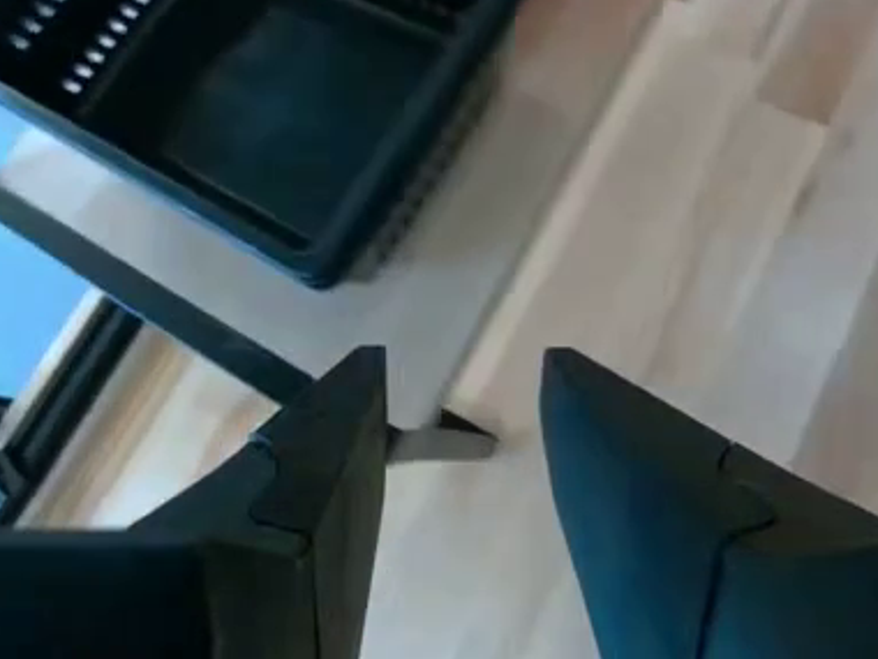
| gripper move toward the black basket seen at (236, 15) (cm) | left by 7.5 / up by 4.4 / forward by 19.5 |
